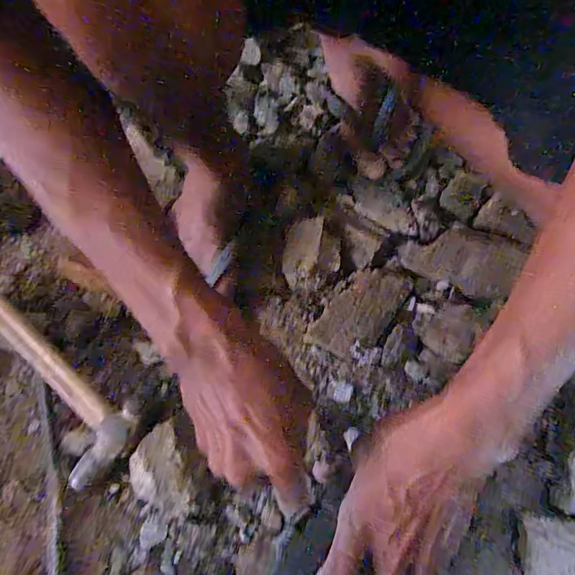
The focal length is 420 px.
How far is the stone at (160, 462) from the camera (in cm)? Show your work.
Edge pixels: (153, 427), (181, 517)
Physical span ≈ 7.7 cm
Span in the image = √((181 - 153)² + (517 - 427)²) = 94 px
Distance = focal length × physical span / span in the image = 420 × 7.7 / 94 = 34.4 cm
